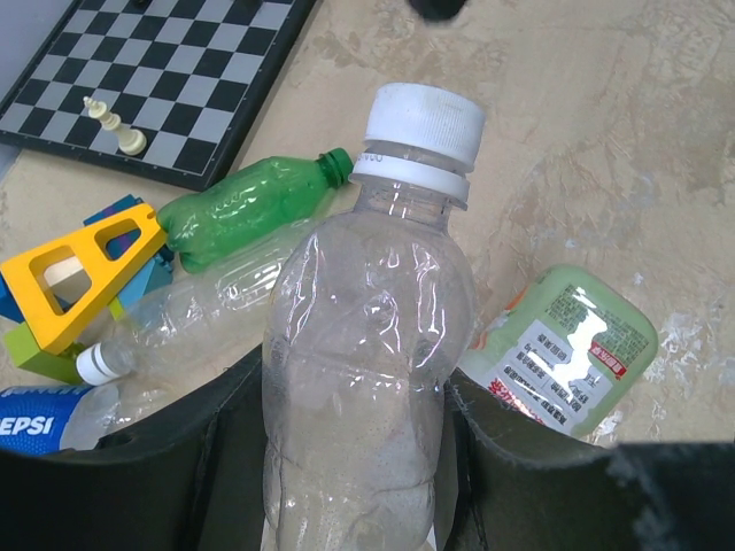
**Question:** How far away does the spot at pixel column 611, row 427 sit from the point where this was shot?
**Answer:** ~0.295 m

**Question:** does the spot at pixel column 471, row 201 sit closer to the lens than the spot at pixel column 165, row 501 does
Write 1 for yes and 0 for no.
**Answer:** 0

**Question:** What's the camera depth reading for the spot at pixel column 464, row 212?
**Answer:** ~0.367 m

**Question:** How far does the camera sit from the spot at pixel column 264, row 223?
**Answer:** ~0.354 m

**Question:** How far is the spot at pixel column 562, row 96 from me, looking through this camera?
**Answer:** ~0.389 m

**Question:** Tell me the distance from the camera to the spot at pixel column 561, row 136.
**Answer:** ~0.376 m

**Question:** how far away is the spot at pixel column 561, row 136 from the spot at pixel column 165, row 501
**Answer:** ~0.396 m

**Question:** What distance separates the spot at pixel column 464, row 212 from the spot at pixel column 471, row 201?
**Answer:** ~0.012 m

